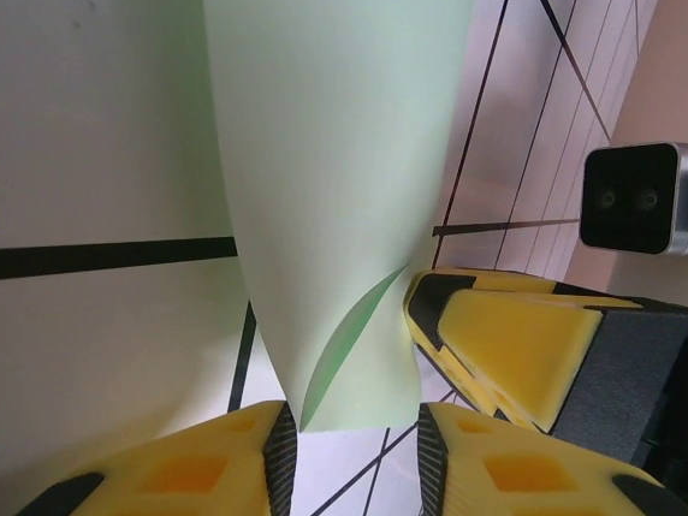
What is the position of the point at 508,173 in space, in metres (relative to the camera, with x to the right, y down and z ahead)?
(0.081, -0.042, 0.233)

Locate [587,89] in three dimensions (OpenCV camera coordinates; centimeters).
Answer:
(17.9, -12.4, 34.3)

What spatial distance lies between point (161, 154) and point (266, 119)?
0.02m

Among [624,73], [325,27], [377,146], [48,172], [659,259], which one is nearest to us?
[48,172]

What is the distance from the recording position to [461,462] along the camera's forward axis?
0.225 feet

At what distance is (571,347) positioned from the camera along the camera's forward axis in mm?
124

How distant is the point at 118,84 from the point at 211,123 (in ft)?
0.06

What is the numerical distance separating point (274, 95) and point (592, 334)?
3.93 inches

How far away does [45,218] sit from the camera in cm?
6.0

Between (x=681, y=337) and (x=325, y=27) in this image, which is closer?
(x=325, y=27)

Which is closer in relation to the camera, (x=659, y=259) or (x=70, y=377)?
(x=70, y=377)

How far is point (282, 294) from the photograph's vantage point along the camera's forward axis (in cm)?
10.5

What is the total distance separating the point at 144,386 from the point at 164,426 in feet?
0.04

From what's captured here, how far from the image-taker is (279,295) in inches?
4.13

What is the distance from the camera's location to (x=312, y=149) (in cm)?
9.7

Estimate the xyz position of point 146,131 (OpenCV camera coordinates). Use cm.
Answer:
(-2.8, -1.8, 6.8)

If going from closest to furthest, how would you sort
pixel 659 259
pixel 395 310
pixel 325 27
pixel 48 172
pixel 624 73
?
pixel 48 172 < pixel 325 27 < pixel 395 310 < pixel 659 259 < pixel 624 73

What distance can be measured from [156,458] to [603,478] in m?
0.06

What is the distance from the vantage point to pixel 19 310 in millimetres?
62

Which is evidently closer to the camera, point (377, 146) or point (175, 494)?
point (175, 494)

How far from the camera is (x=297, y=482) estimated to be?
0.479ft

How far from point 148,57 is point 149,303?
0.04 metres

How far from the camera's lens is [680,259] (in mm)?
179
